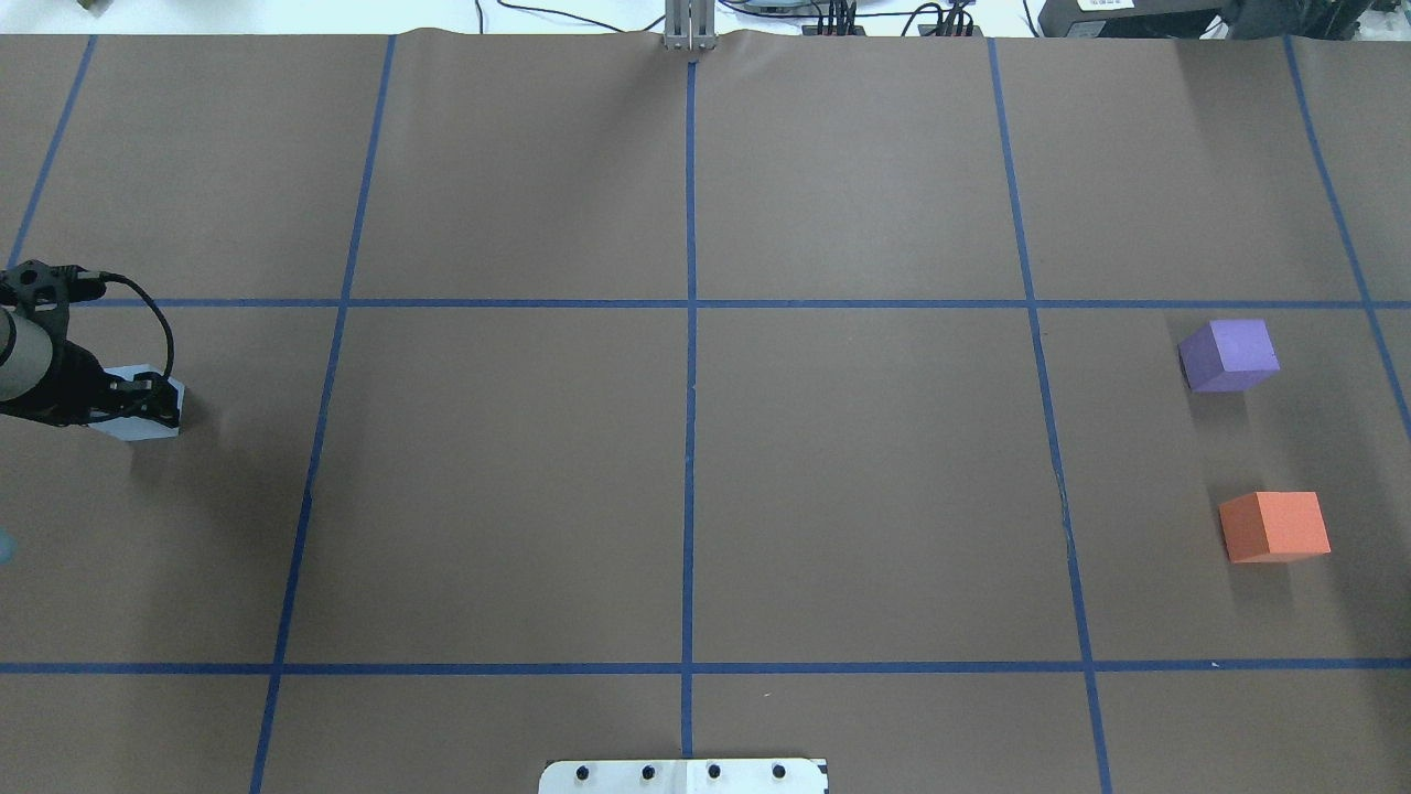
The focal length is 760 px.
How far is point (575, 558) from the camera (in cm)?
79.5
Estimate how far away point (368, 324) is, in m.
0.889
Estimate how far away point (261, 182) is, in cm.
94.8
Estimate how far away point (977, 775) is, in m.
0.729
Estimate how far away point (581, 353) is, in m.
0.881
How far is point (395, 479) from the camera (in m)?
0.823
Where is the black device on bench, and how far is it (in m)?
(1189, 19), 1.133 m
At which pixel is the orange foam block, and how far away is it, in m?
(1260, 526), 0.760 m
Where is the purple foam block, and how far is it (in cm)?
(1220, 356), 82.7 cm
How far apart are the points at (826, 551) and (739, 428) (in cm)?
16.3
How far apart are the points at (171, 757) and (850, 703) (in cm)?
64.7
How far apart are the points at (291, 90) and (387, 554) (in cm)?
63.8
